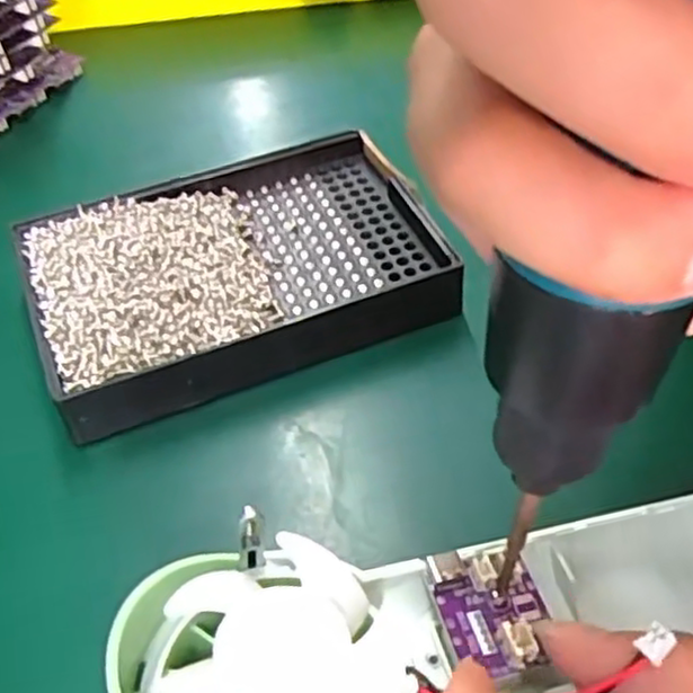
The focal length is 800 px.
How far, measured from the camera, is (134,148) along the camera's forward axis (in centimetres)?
36.7

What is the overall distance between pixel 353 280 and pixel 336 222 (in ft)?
0.101

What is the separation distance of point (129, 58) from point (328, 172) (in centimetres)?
15.6

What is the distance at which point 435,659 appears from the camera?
18.3 cm

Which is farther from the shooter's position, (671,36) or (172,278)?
(172,278)

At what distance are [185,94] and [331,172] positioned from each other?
0.113 metres

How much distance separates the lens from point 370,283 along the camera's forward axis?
27.6 centimetres

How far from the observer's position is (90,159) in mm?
362

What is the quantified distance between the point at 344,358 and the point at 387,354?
0.049ft

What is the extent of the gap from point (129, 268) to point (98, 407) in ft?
0.176

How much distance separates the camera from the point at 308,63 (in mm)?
401

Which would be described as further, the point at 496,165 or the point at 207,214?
the point at 207,214

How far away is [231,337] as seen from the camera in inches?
10.06

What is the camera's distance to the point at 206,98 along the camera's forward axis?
0.381 metres

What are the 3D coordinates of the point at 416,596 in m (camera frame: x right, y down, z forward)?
(0.017, 0.062, 0.194)

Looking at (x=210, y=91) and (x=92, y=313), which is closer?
(x=92, y=313)

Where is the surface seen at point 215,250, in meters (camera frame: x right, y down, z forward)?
(-0.046, -0.034, 0.282)

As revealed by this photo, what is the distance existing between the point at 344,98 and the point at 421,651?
0.273 meters

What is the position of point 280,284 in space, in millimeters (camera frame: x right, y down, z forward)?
(-23, -21, 276)

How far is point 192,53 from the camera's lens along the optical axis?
1.352ft

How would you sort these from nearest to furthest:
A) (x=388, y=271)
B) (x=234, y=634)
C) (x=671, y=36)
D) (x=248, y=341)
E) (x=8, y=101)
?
(x=671, y=36)
(x=234, y=634)
(x=248, y=341)
(x=388, y=271)
(x=8, y=101)

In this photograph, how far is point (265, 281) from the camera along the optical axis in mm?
276

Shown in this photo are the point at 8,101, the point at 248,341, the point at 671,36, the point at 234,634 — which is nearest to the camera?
the point at 671,36
